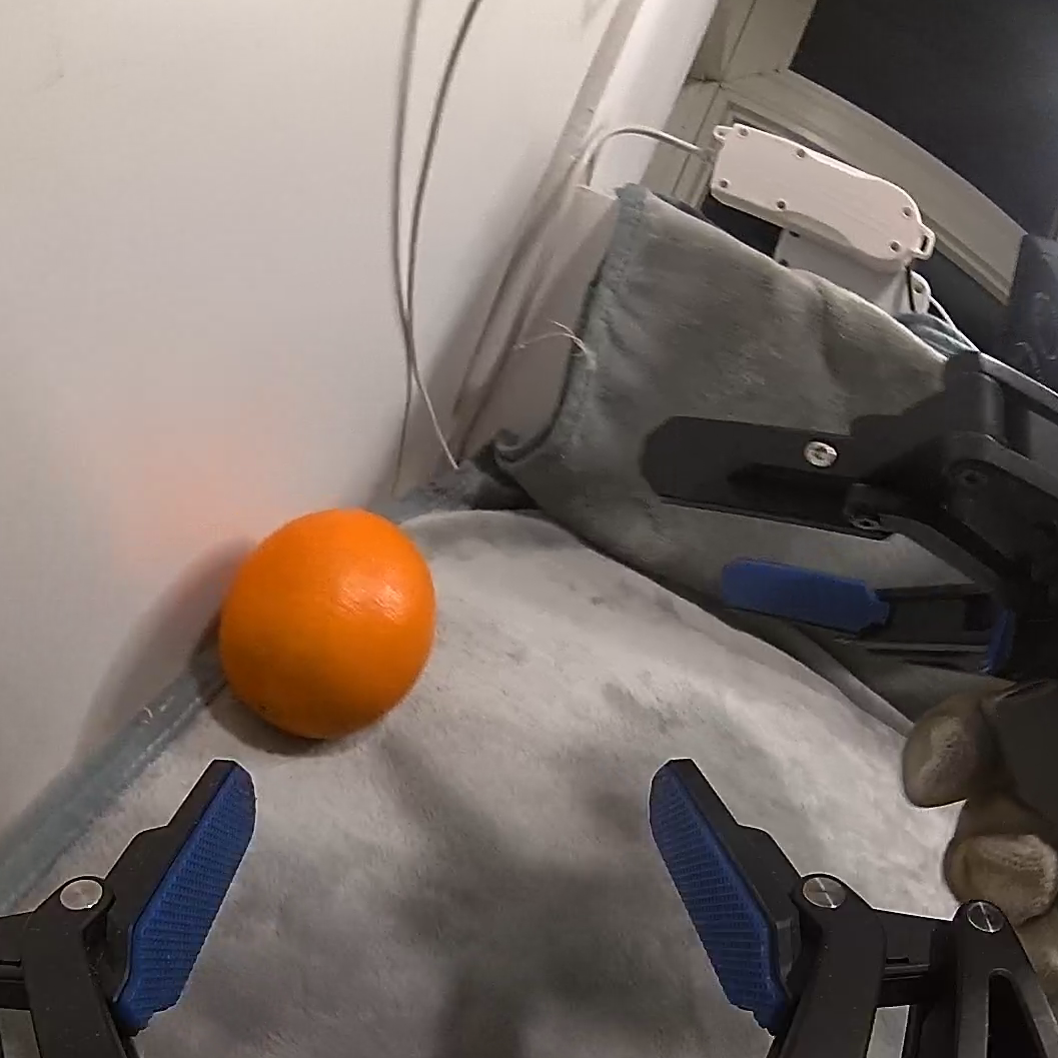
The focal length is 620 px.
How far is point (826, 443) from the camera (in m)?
0.097
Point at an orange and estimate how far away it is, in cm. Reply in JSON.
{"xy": [327, 618], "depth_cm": 16.1}
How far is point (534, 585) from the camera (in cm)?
28.7
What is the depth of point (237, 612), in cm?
16.7
